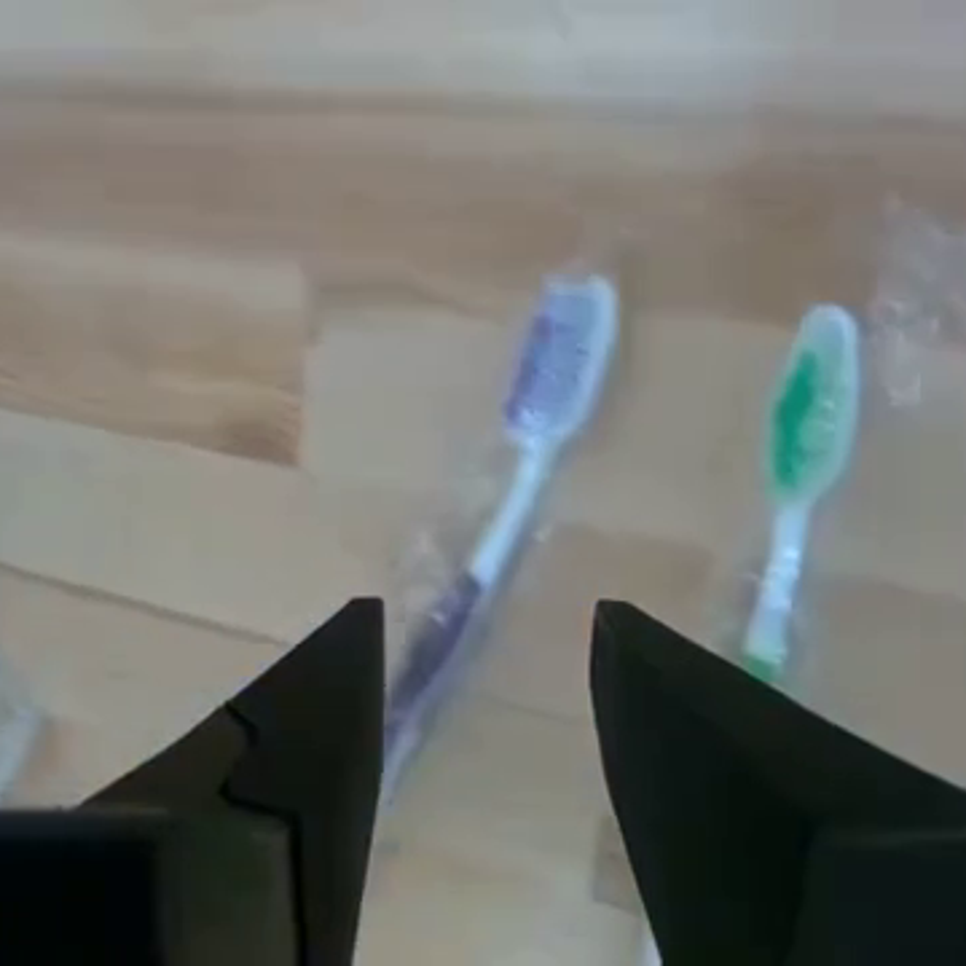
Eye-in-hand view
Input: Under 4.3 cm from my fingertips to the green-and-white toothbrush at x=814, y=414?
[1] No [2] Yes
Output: 1
